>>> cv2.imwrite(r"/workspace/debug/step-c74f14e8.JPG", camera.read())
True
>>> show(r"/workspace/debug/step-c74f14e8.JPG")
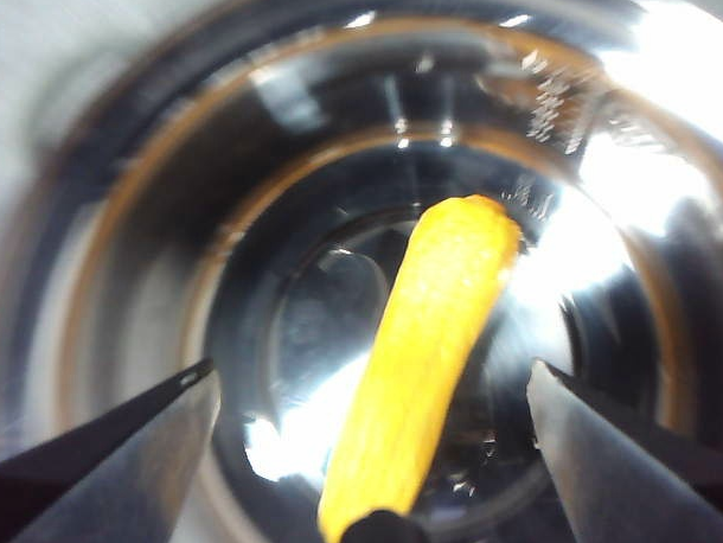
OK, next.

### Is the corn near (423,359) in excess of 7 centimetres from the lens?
Yes.

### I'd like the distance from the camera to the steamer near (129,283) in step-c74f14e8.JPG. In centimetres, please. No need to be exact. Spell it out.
Eighteen centimetres.

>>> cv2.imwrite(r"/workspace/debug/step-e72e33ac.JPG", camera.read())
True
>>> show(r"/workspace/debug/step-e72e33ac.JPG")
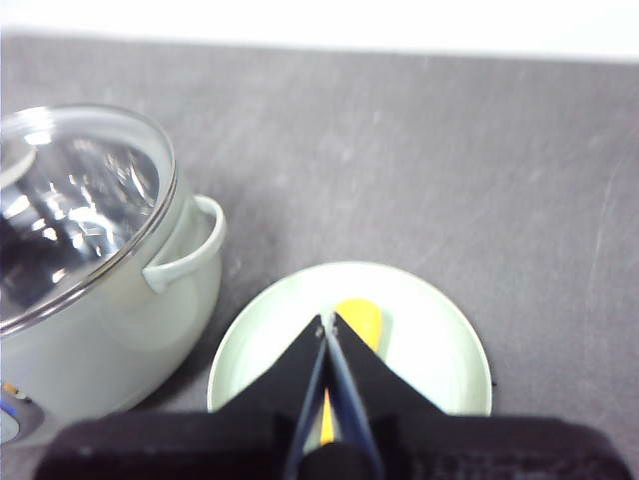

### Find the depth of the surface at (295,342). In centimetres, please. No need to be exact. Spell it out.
Eleven centimetres.

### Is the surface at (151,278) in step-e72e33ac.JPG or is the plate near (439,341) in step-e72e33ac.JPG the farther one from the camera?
The plate near (439,341) in step-e72e33ac.JPG.

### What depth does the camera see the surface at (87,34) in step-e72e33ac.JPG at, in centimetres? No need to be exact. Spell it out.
Ninety-two centimetres.

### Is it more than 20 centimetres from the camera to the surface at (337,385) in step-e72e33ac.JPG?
No.

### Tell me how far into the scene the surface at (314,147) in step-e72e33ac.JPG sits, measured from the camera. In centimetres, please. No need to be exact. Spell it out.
Fifty-seven centimetres.

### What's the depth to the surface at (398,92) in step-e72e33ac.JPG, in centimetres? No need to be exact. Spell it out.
Sixty-four centimetres.

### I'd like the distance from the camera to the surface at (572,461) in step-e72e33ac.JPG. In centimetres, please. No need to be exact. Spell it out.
Five centimetres.

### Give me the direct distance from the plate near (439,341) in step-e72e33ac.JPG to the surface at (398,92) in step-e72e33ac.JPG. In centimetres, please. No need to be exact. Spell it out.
Forty-one centimetres.

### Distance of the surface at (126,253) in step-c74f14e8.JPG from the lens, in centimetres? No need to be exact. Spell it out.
Eighteen centimetres.

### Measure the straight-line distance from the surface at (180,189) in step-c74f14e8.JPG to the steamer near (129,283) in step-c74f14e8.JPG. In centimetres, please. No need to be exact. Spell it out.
Four centimetres.

